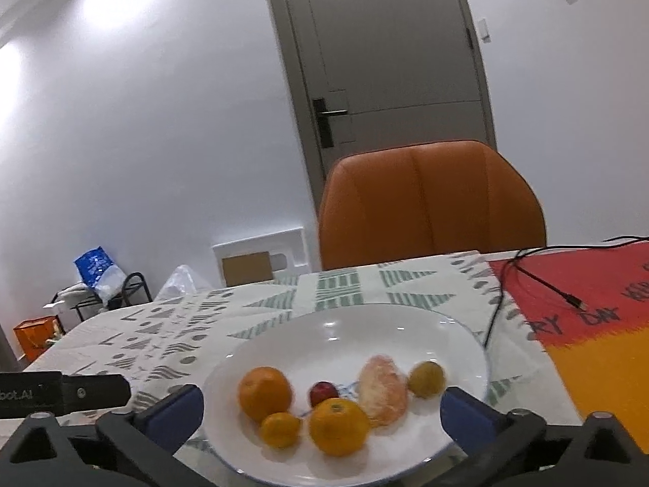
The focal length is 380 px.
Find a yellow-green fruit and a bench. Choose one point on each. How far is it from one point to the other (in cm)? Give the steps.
Yellow-green fruit: at (427, 378), depth ≈ 24.8 cm
Bench: at (259, 308), depth ≈ 48.0 cm
Difference across the image ≈ 15.7 cm
Depth difference = 48.0 - 24.8 = 23.2 cm
Straight-line distance = √(difference across the image² + depth difference²) = √(15.7² + 23.2²) = 28.0 cm
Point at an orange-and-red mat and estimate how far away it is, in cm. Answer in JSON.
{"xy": [613, 349], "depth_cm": 26.0}
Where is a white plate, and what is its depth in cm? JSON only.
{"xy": [466, 339], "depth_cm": 26.3}
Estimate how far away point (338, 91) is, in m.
1.489
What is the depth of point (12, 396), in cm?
12.7
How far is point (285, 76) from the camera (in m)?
1.476
